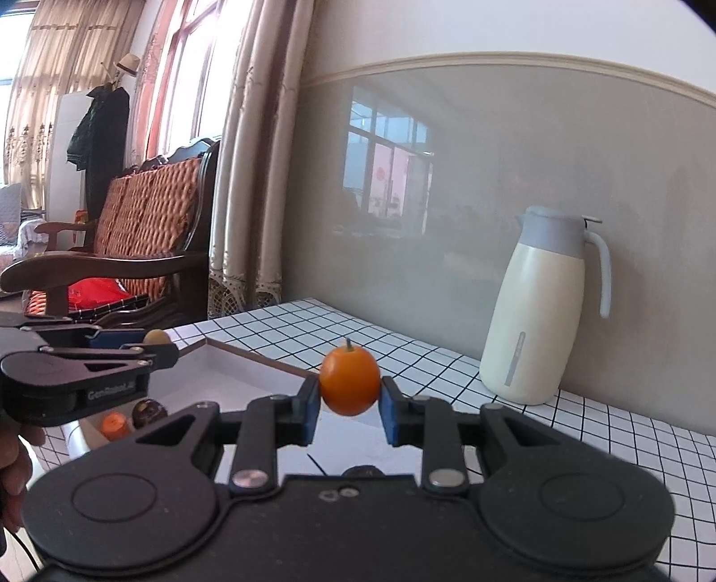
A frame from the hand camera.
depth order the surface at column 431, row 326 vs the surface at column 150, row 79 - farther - The surface at column 150, row 79
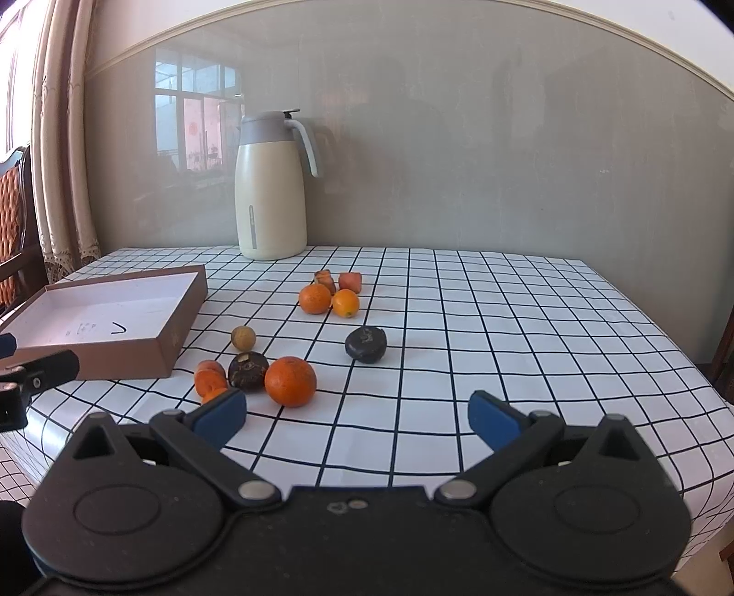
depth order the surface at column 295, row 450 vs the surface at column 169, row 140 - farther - The surface at column 169, row 140
